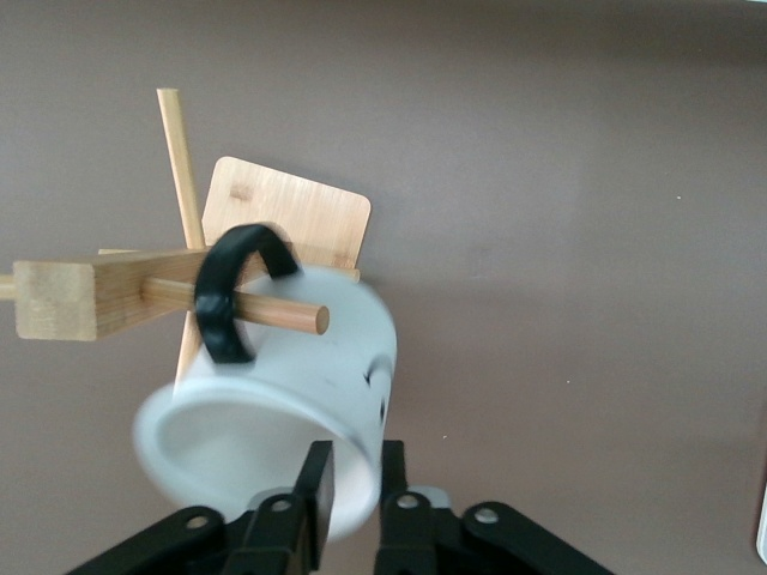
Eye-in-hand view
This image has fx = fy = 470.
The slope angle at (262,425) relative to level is 6 deg.
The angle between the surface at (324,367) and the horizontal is 69 deg.
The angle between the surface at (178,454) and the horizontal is 34 deg.
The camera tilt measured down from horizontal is 84 deg.
